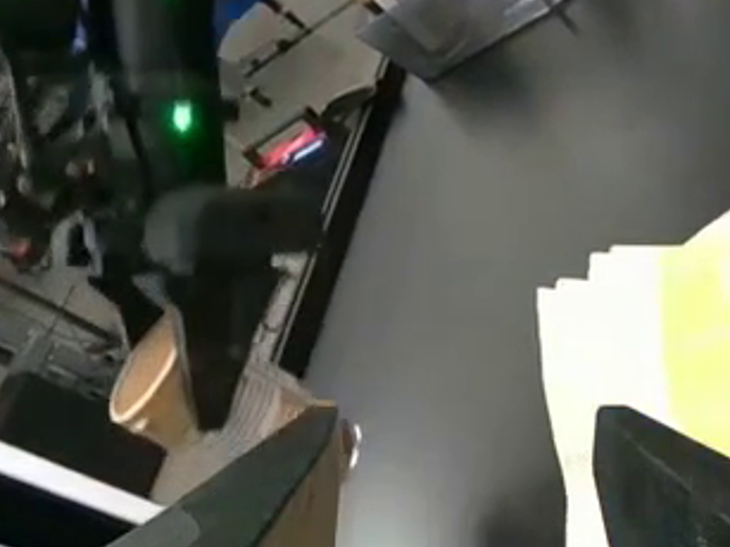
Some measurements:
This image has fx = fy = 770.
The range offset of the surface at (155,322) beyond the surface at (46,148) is 0.07 meters.
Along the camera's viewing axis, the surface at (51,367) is 2.94 meters out.
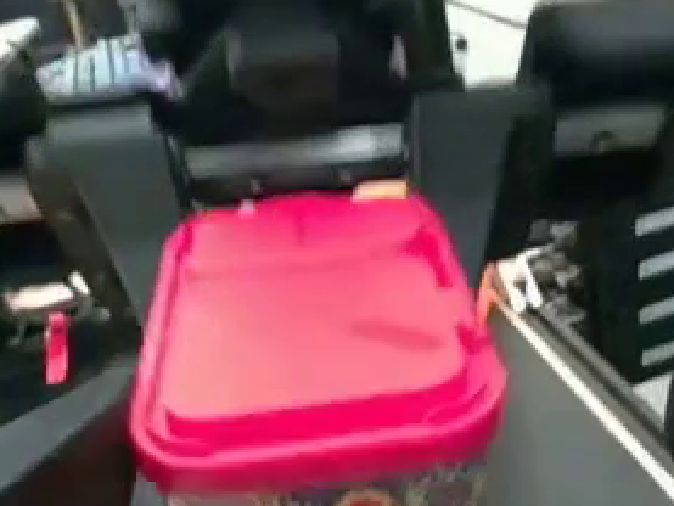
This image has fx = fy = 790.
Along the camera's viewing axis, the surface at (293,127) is 0.17 meters out.
